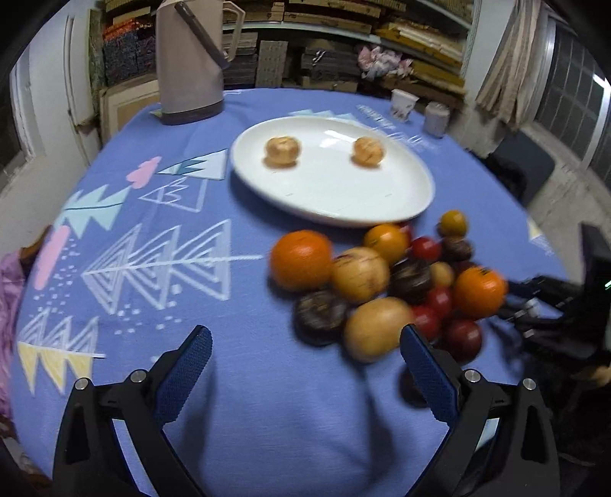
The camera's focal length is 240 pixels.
What depth does the camera see pixel (254, 203) at in mm?
Answer: 243 mm
Tell me how far it is between pixel (195, 149) and pixel (422, 142). [mm]
Answer: 477 mm
Is pixel (114, 262) nearer the camera than pixel (195, 149) is? (Y/N)
Answer: Y
What's the distance from my viewpoint to pixel (415, 164) in mm?
Answer: 295 mm
Tell me how far into the scene pixel (422, 142) sits, measured from the camera. [mm]
Answer: 451 mm
What's the difference between how far pixel (138, 244) is and how far pixel (384, 335) is from the camera in mm?
Answer: 61 mm
how far apart pixel (114, 262) and pixel (138, 244)
[mm]
Answer: 32 mm
